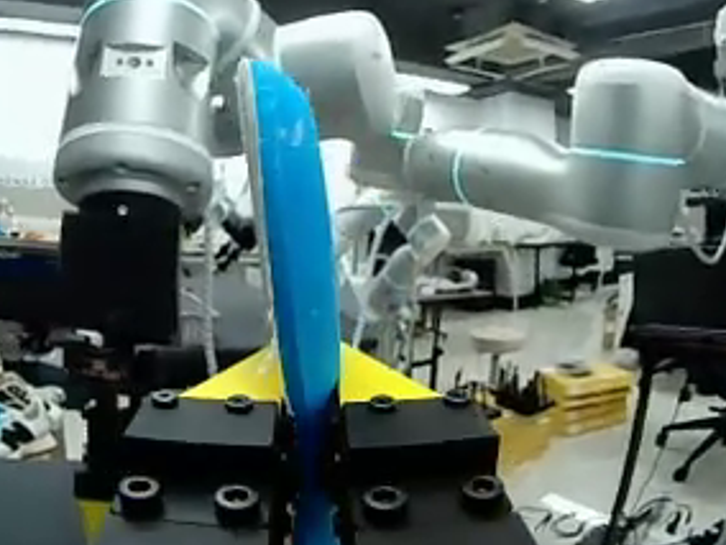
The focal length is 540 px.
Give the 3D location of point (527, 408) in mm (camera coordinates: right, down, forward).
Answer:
(735, 632, 2312)

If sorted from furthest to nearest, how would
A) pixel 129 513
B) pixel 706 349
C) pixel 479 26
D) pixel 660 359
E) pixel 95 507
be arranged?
pixel 479 26 > pixel 660 359 > pixel 706 349 > pixel 95 507 > pixel 129 513

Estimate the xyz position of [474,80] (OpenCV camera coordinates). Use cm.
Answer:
(128.8, -211.4, 573.8)

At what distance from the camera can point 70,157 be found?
255 mm

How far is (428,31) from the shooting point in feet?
16.95

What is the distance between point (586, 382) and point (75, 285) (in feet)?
8.84

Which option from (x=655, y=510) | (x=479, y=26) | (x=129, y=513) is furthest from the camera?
(x=479, y=26)

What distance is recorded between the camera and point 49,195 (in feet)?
13.01

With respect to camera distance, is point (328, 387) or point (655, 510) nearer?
point (328, 387)

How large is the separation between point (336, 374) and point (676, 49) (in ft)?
18.16

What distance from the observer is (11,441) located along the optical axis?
952mm

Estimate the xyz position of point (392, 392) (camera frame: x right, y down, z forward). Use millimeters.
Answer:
(6, 23, 100)

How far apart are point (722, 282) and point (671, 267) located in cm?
16.3

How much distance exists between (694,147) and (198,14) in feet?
1.61

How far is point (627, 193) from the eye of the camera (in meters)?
0.46

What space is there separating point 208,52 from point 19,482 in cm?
54.7

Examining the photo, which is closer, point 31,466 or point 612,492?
point 31,466

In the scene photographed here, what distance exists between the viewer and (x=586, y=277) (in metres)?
6.67

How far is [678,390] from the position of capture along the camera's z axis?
2.93 meters

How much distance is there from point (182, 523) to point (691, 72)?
6286mm

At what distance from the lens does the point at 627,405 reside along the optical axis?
2743mm

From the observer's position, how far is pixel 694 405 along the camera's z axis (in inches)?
101.63

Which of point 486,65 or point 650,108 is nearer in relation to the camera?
point 650,108
